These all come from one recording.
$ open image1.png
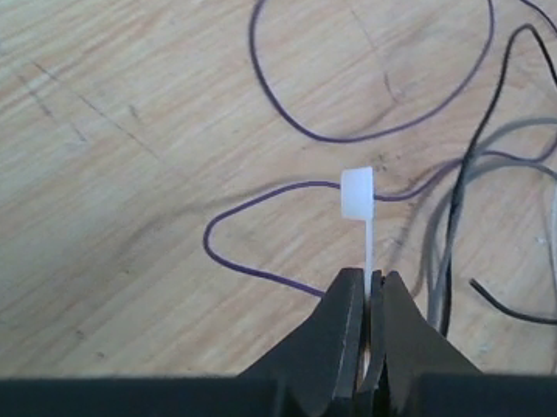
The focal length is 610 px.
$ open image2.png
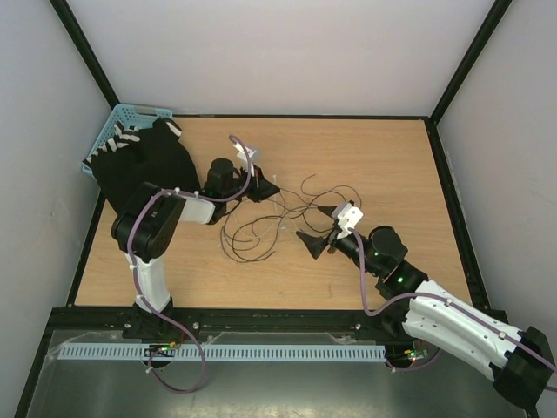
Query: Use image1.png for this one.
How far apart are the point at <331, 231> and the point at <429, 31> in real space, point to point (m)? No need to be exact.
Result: 0.13 meters
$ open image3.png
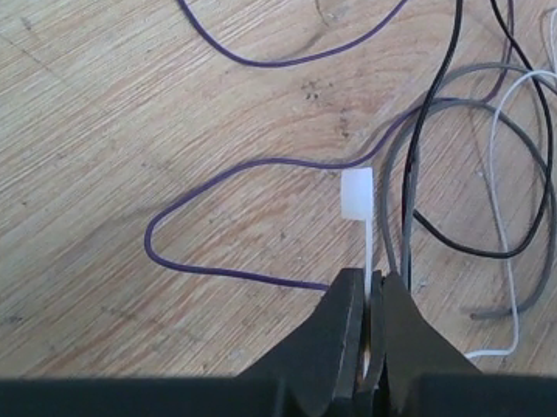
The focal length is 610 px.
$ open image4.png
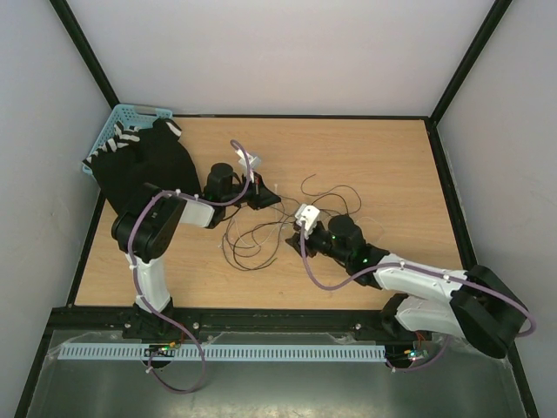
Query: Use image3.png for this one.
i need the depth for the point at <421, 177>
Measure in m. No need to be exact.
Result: 0.26 meters
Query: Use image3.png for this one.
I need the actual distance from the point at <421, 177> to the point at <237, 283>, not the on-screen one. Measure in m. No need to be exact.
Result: 0.10 meters
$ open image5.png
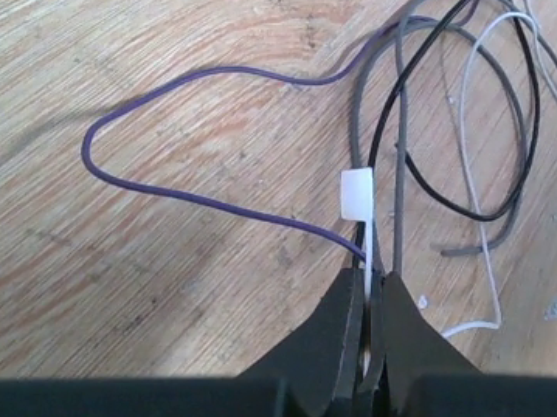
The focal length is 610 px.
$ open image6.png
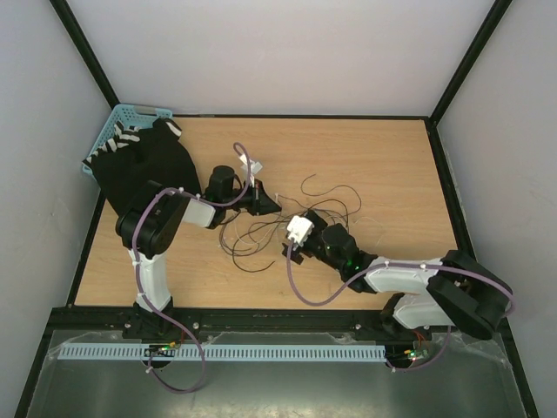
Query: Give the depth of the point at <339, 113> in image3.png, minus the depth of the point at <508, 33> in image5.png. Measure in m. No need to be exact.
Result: -0.04 meters
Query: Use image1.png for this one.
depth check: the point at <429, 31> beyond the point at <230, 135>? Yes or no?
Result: Yes
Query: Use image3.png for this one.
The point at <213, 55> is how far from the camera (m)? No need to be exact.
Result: 0.24 meters
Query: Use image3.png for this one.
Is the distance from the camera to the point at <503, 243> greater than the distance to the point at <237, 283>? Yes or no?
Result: Yes
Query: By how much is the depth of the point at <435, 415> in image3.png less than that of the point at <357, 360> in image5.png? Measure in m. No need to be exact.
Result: 0.06 meters
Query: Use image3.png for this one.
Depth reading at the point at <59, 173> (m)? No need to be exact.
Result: 0.20 meters
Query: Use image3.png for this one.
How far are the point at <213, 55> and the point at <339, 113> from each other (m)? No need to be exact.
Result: 0.06 meters
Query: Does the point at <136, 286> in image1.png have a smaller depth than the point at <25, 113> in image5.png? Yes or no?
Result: No
